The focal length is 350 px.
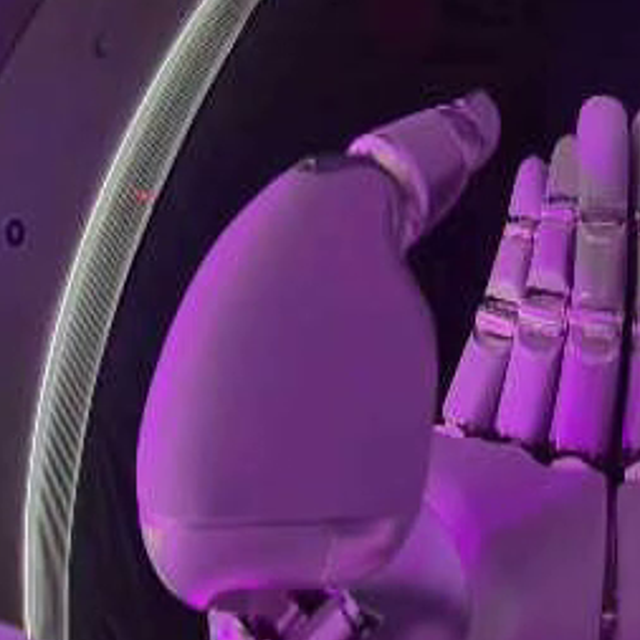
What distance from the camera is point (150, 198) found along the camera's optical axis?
1.385m

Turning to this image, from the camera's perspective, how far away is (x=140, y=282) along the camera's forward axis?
135.3 cm

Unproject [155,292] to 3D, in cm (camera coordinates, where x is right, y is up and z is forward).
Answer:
(-62.4, 6.1, 125.8)

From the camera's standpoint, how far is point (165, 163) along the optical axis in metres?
1.394

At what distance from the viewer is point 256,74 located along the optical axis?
46.49 inches

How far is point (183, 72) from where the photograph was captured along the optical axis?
53.92 inches

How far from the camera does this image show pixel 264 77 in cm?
114.3

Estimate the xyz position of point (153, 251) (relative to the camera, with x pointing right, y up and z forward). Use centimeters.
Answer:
(-68.5, 19.0, 133.7)

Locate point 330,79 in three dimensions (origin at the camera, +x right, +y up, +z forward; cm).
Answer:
(0.4, 57.0, 93.1)

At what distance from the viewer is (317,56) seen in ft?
3.259

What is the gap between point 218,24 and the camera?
1.394 meters

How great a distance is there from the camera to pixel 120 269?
136.2cm

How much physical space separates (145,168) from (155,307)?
497 mm
